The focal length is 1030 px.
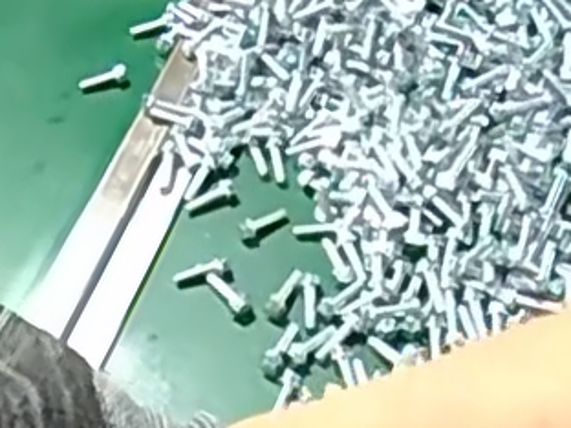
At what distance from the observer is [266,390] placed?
441 mm

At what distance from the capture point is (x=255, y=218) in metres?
0.490

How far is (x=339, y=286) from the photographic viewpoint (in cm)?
46.5

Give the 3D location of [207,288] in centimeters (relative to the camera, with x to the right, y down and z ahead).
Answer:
(-3.5, 3.3, 46.7)

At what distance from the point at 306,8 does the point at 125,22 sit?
11.0 cm

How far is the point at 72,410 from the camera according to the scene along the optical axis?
0.691ft

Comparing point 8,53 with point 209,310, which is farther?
point 8,53

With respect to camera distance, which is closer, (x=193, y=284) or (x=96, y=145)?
(x=193, y=284)

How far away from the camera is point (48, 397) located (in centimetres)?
20.8

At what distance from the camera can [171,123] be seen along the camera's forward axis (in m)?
0.515

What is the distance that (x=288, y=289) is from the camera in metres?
0.460

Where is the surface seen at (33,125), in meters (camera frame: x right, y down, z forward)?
(-0.130, -0.046, 0.528)

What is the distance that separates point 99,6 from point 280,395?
26.5 cm

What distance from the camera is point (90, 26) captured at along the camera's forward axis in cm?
56.9

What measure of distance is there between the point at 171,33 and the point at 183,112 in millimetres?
63

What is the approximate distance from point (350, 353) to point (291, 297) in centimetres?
3.8

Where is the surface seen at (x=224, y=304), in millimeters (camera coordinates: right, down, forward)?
(-27, 40, 462)

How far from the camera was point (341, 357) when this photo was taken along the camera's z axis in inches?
17.25

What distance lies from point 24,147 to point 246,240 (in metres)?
0.128

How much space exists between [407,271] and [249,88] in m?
0.132

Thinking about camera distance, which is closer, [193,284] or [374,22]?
[193,284]
